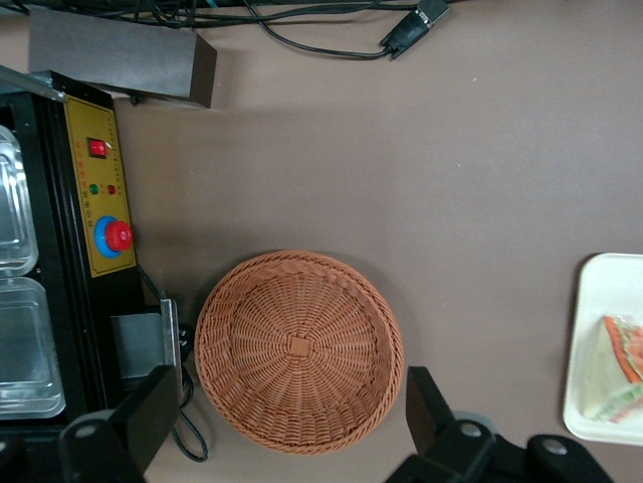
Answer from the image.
Operator: Based on this photo, what's the distance between the basket @ <299, 350> and the sandwich @ <613, 369>, in cm?
Robot: 40
Operator: Tell me if the basket @ <299, 350> is beyond 140 centimeters from the camera. True or false?
Robot: false
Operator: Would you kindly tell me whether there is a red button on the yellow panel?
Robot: Yes, there is.
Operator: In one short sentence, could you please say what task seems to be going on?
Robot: The robot seems to be getting ready to move food between the containers on the table.
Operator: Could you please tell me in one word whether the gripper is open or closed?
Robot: Open
